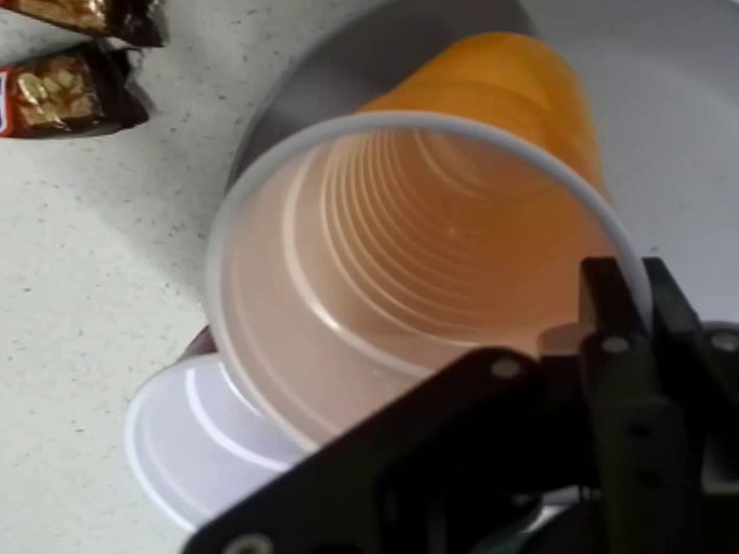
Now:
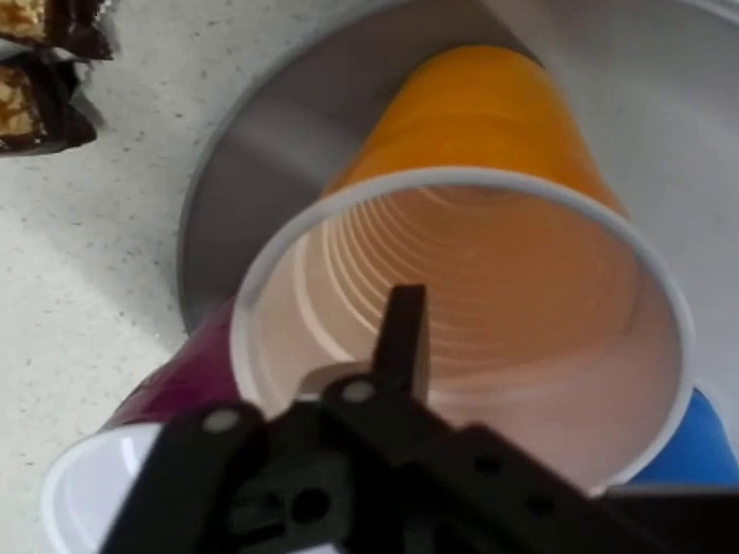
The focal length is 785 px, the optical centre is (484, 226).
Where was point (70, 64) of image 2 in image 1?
[123, 52]
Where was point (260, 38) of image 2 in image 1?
[296, 24]
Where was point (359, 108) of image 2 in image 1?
[387, 86]
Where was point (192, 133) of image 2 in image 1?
[233, 114]
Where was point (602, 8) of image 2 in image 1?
out of view
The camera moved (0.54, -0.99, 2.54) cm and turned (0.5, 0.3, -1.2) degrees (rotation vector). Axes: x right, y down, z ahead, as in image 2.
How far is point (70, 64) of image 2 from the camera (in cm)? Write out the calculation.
In image 1: (123, 52)
Lens distortion: small
With the camera's turn undone = (123, 52) rotated by (-0.5, -0.3, 1.2) degrees = (122, 51)
Parallax in x = 122 - 70 = 52 px
Pixels from centre = 122 - 484 = -362 px
Depth = (focal length * move right - pixels from centre * move ahead) / parallax = (785 * 0.54 - (-362) * 2.54) / 52 = (423.9 - (-919.48)) / 52 = 1343.38 / 52 = 25.8 cm
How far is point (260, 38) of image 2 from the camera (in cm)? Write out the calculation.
In image 1: (296, 24)
Lens distortion: small
With the camera's turn undone = (296, 24) rotated by (-0.5, -0.3, 1.2) degrees = (296, 27)
Parallax in x = 296 - 260 = 36 px
Pixels from centre = 296 - 484 = -188 px
Depth = (focal length * move right - pixels from centre * move ahead) / parallax = (785 * 0.54 - (-188) * 2.54) / 36 = (423.9 - (-477.52)) / 36 = 901.42 / 36 = 25.0 cm
